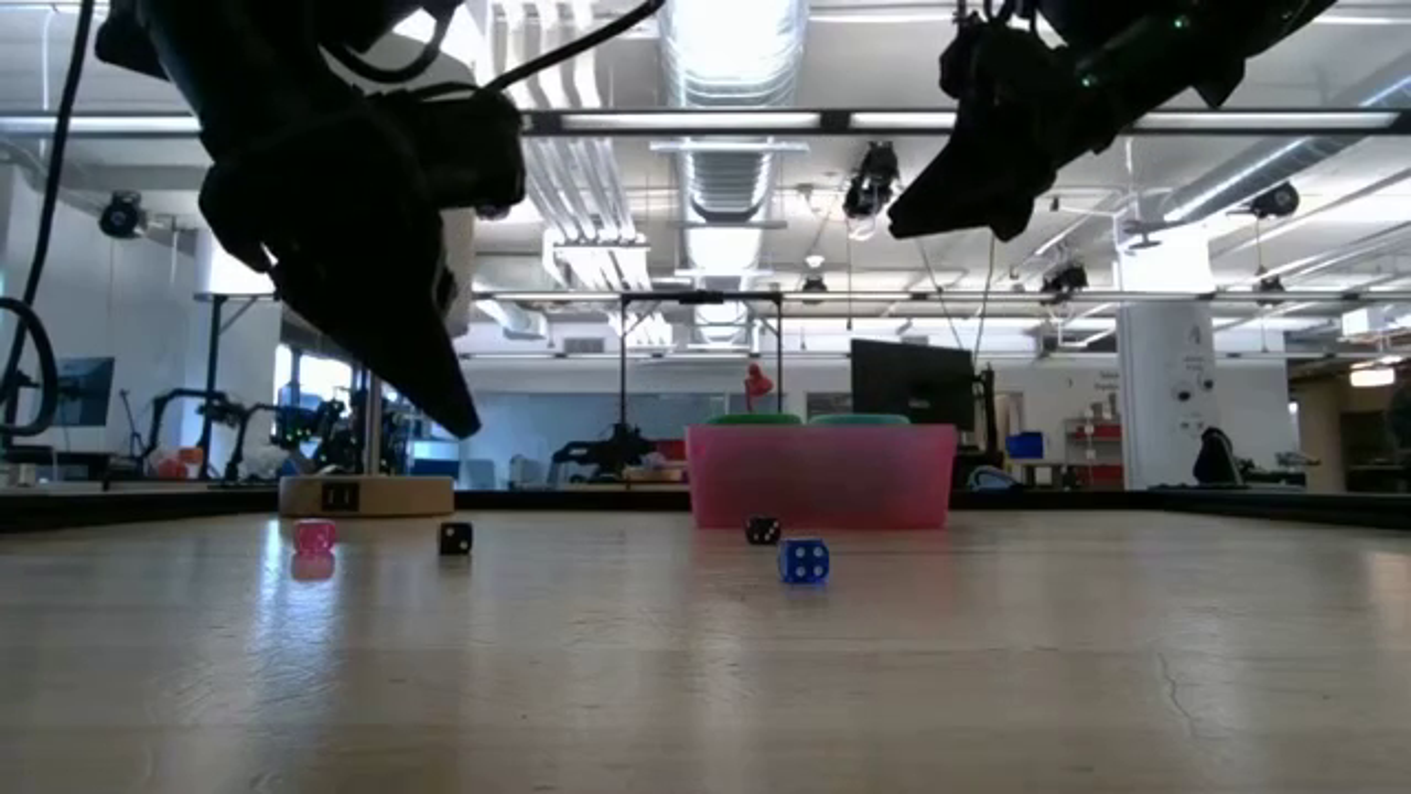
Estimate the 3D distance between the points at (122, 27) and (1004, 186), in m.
0.442
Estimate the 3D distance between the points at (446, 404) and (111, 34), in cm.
20.0
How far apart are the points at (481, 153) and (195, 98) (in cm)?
10.7
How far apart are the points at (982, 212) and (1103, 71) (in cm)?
10.3
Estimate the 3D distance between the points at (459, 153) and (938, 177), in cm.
29.5
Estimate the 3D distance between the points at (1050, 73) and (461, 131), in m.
0.297
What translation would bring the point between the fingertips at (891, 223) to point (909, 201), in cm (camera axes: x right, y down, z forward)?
0.6, -0.9, -2.2
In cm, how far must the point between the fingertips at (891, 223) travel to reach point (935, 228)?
3.2
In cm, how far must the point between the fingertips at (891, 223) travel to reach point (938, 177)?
4.3
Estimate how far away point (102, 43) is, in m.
0.289
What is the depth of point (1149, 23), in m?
0.428
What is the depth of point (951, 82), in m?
0.495
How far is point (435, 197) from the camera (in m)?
0.320
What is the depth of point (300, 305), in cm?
25.3
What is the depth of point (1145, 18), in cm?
43.1
